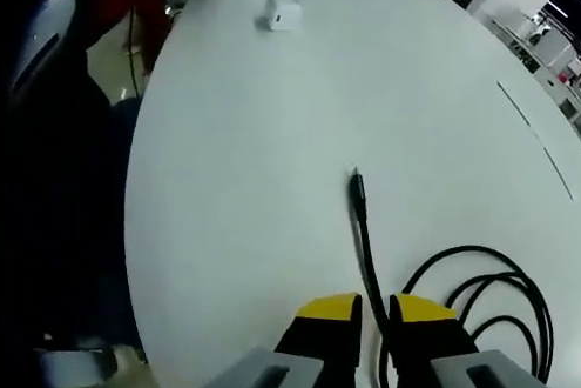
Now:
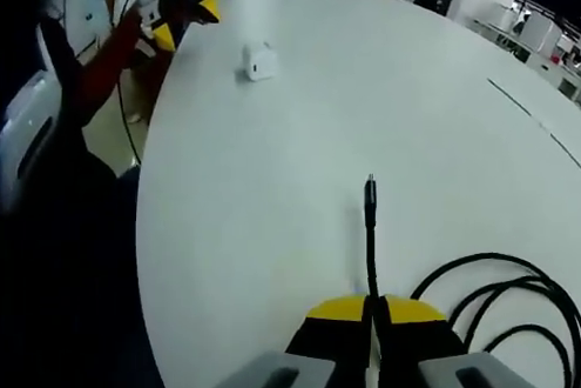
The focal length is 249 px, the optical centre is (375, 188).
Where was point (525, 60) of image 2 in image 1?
[533, 71]
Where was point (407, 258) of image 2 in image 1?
[403, 235]
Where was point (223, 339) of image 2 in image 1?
[214, 292]
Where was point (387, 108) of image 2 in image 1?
[402, 87]
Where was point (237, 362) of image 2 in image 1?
[226, 319]
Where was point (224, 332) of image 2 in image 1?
[216, 285]
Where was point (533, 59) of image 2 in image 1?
[541, 72]
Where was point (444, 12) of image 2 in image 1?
[465, 5]
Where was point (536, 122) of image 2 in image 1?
[534, 135]
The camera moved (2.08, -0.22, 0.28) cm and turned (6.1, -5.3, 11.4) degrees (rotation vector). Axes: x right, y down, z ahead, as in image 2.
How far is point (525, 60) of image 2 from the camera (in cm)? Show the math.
Match in image 1: (533, 71)
Lens distortion: too large to triangulate
Depth ≈ 191.0 cm
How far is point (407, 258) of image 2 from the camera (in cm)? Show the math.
Match in image 1: (403, 235)
Lens distortion: small
With the camera's turn undone = (403, 235) rotated by (-6.1, 5.3, -11.4) degrees = (439, 255)
Parallax in x = 439 - 407 = 32 px
Pixels from centre = 439 - 375 = 64 px
Depth = (focal length * move right - pixels from centre * move ahead) / parallax = (249 * 2.08 - 64 * 0.28) / 32 = (517.92 - 17.92) / 32 = 500 / 32 = 15.6 cm
